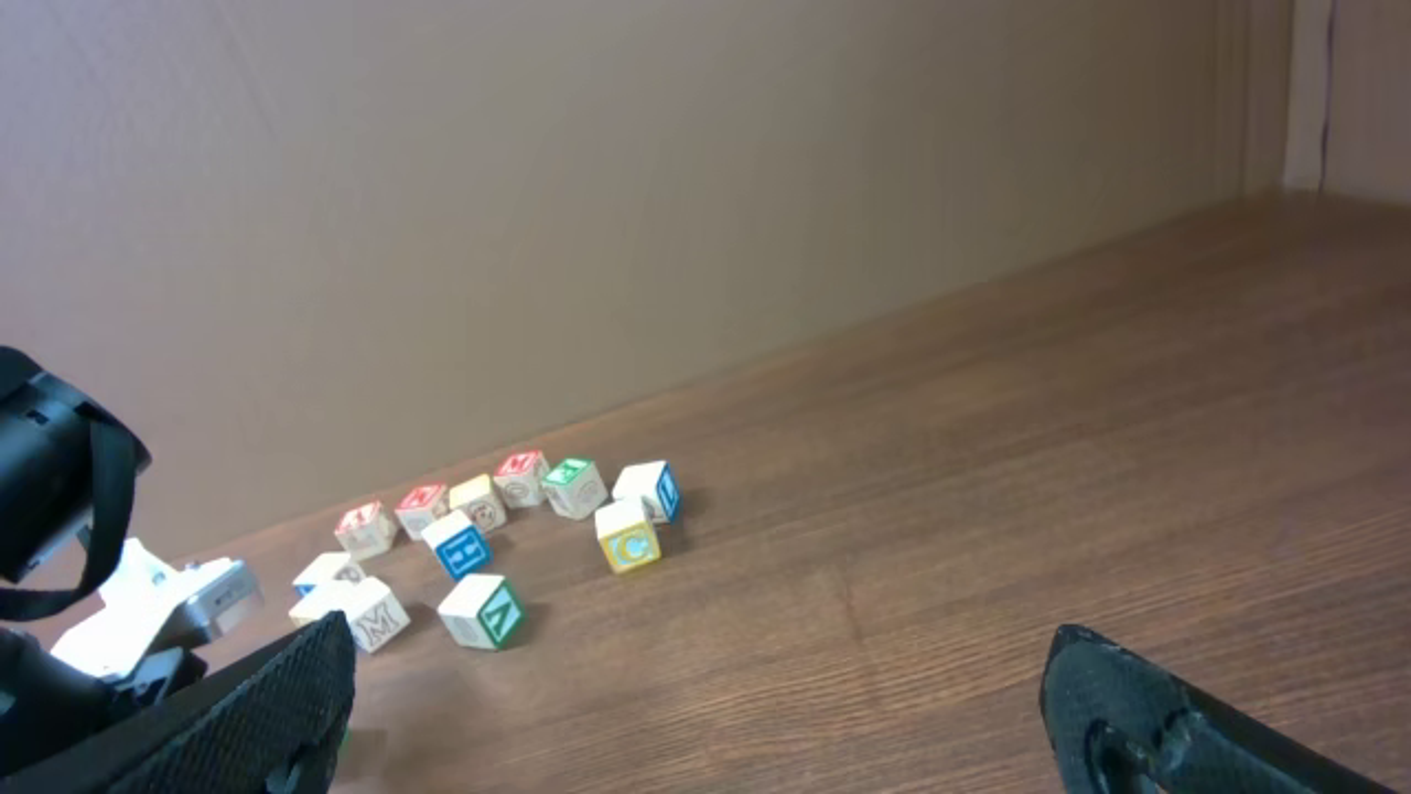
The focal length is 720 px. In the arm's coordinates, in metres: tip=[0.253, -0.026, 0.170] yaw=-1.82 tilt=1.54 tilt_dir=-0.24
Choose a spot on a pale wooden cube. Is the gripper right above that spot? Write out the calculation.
Pale wooden cube: pixel (576, 488)
Spot straight below the gripper: below the picture
Gap right in the picture ≈ -0.143 m
Gap up in the picture ≈ 0.341 m
Picture right, in the arm's axes = (cos(yaw), sin(yaw)) = (cos(-1.82), sin(-1.82)) = (-0.247, -0.969)
Picture up, in the arm's axes = (-sin(yaw), cos(yaw)) = (0.969, -0.247)
Move = gap right × picture right + gap up × picture up = -0.143 × (-0.247, -0.969) + 0.341 × (0.969, -0.247) = (0.366, 0.054) m
Goal = tip + move = (0.253, -0.026) + (0.366, 0.054) = (0.619, 0.028) m
Distance to move = √(0.366² + 0.054²) = 0.370 m
Lined up (within 0.02 m)? 0.370 ≥ 0.02, so no
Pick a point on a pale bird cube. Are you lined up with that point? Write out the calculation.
Pale bird cube: pixel (625, 526)
Spot straight below the gripper: below the picture
Gap right in the picture ≈ -0.097 m
Gap up in the picture ≈ 0.273 m
Picture right, in the arm's axes = (cos(yaw), sin(yaw)) = (cos(-1.82), sin(-1.82)) = (-0.247, -0.969)
Picture up, in the arm's axes = (-sin(yaw), cos(yaw)) = (0.969, -0.247)
Move = gap right × picture right + gap up × picture up = -0.097 × (-0.247, -0.969) + 0.273 × (0.969, -0.247) = (0.288, 0.027) m
Goal = tip + move = (0.253, -0.026) + (0.288, 0.027) = (0.541, 0.001) m
Distance to move = √(0.288² + 0.027²) = 0.289 m
Lined up (within 0.02 m)? 0.289 ≥ 0.02, so no
